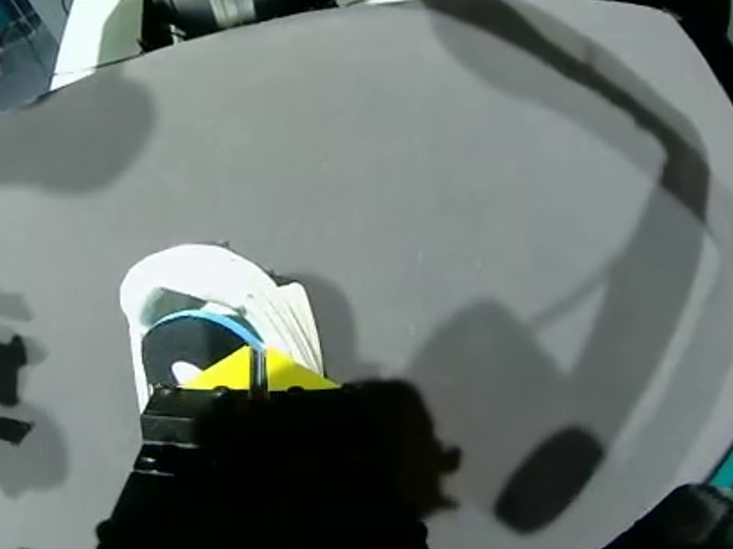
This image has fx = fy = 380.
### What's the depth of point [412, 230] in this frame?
26.4 centimeters

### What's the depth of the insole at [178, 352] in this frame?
13.7 centimeters

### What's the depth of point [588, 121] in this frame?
31.1 centimeters

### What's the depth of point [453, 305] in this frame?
25.4 centimeters

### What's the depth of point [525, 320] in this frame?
25.7 centimeters

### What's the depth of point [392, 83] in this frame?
29.5 centimeters

